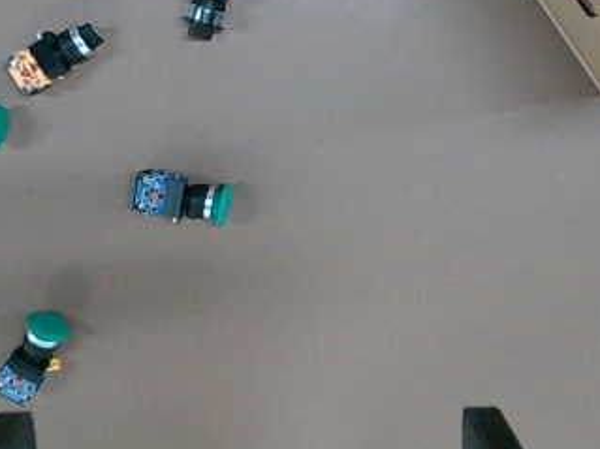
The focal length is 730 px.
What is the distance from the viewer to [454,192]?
0.64 meters

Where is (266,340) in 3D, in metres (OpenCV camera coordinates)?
(-0.031, 0.104, 0.669)

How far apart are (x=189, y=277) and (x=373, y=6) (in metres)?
0.28

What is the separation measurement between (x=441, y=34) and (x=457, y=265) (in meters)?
0.20

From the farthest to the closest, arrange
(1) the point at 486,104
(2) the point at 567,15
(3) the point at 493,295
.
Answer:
(3) the point at 493,295, (1) the point at 486,104, (2) the point at 567,15

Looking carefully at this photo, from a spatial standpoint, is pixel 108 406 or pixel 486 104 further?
pixel 108 406

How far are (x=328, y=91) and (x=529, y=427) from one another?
0.37 m

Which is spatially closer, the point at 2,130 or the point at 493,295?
the point at 2,130

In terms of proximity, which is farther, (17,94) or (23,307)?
(23,307)

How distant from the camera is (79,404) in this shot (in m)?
0.68

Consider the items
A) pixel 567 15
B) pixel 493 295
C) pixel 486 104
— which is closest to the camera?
pixel 567 15

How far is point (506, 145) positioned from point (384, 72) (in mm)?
125

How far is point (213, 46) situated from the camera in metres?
0.60

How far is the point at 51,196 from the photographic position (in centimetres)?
62.9

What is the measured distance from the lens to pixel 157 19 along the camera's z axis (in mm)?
596

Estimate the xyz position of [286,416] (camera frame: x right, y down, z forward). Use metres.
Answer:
(-0.012, 0.175, 0.687)

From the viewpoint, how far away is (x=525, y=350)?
0.68 m

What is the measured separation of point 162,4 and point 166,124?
0.332 feet

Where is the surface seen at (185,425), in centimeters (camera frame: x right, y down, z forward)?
(-10.5, 18.3, 68.6)

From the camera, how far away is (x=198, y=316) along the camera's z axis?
2.168 ft

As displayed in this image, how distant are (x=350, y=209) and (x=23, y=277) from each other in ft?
0.96

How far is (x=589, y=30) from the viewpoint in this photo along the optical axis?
55.1cm

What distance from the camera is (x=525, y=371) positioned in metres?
0.68
